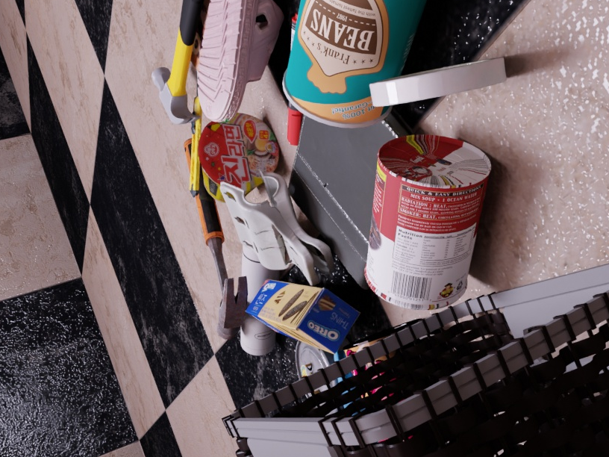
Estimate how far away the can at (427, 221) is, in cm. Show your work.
Edge pixels: (436, 135), (418, 309)
True size parallel to the image plane ≈ 14.2 cm
Apparent size = √((436 - 418)² + (309 - 135)²) = 175 px
Focal length ≈ 680 px
Distance from the camera = focal length × true size / apparent size = 680 × 14.2 / 175 = 55.2 cm
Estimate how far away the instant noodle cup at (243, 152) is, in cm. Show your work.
Edge pixels: (246, 114), (246, 193)
True size parallel to the image plane ≈ 10.3 cm
Apparent size = 193 - 114 = 79 px
Distance from the camera = focal length × true size / apparent size = 680 × 10.3 / 79 = 88.7 cm
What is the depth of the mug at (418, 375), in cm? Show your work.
Edge pixels: (336, 409), (481, 334)
True size parallel to the image plane ≈ 15.5 cm
Apparent size = √((481 - 336)² + (409 - 334)²) = 163 px
Distance from the camera = focal length × true size / apparent size = 680 × 15.5 / 163 = 64.7 cm
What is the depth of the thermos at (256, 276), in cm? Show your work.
Edge pixels: (244, 230), (245, 352)
True size parallel to the image plane ≈ 17.1 cm
Apparent size = √((245 - 244)² + (352 - 230)²) = 122 px
Distance from the camera = focal length × true size / apparent size = 680 × 17.1 / 122 = 95.3 cm
